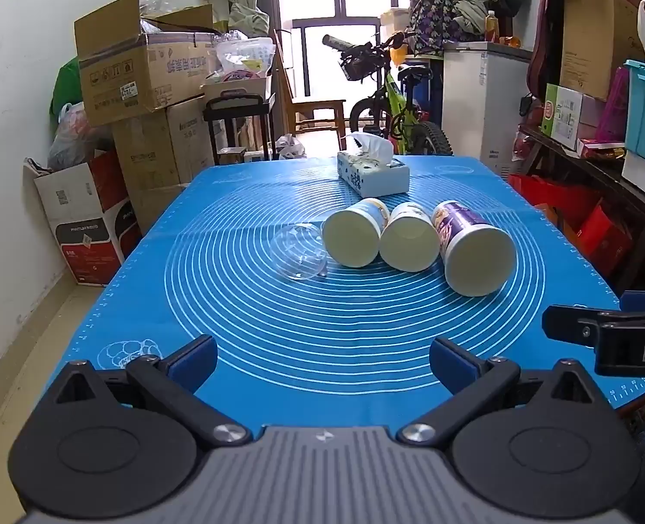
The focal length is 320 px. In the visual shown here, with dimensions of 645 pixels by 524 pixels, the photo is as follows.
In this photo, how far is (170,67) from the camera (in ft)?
2.377

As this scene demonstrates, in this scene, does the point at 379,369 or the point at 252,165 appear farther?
the point at 252,165

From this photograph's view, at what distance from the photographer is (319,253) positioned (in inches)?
15.87

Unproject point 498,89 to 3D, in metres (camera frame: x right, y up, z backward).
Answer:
(0.801, 0.788, -1.168)

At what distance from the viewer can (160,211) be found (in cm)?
96.6

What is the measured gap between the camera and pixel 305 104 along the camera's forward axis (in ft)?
6.128

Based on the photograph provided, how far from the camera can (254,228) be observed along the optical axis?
0.465 m

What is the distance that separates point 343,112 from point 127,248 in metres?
1.478

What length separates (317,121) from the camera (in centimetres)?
221.7

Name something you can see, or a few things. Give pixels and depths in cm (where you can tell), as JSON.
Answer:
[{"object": "white freezer", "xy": [485, 104], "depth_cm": 122.8}, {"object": "clear plastic cup", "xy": [299, 256]}, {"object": "blue mat", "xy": [282, 325], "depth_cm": 30.6}, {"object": "tissue box", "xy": [373, 173], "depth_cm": 50.4}, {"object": "bicycle", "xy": [394, 104]}]

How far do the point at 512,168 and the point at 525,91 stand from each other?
15.77 inches

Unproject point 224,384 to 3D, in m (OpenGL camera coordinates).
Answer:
(-0.083, -0.103, -0.251)

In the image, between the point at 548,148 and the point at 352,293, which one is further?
the point at 548,148

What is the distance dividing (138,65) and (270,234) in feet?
2.117

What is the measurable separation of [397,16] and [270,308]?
8.727 ft

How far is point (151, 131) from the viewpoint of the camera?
31.63 inches

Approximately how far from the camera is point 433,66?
173.3cm
